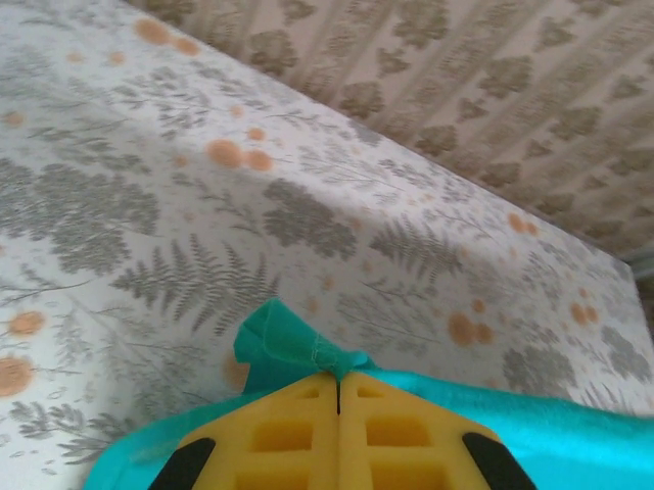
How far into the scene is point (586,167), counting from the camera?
Around 64.9 centimetres
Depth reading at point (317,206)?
Around 48.7 centimetres
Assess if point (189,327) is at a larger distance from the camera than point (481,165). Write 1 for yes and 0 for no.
0
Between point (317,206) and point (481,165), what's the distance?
Around 33.8 centimetres
